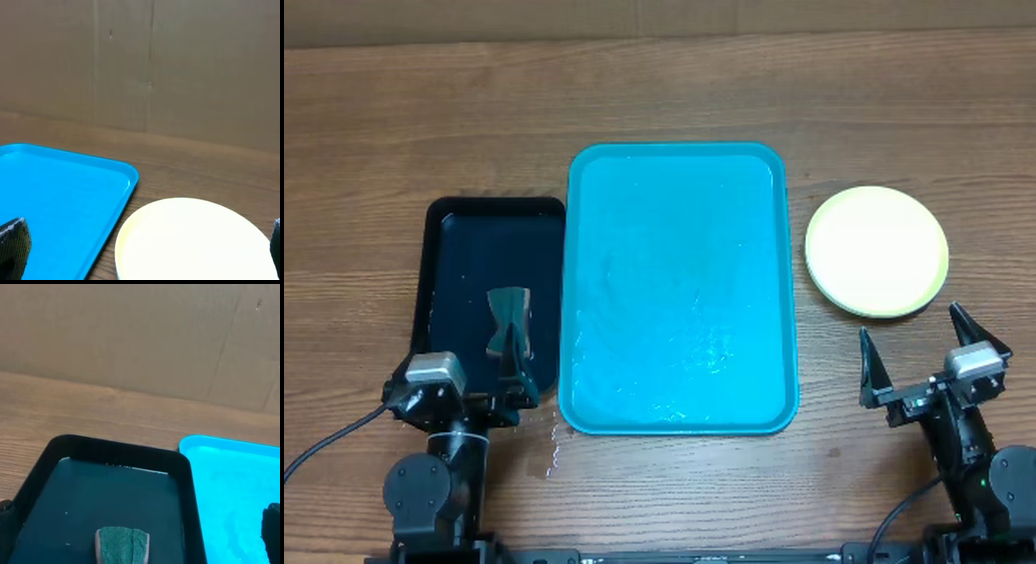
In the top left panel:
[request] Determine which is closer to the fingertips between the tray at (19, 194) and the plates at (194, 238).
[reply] closer: the plates
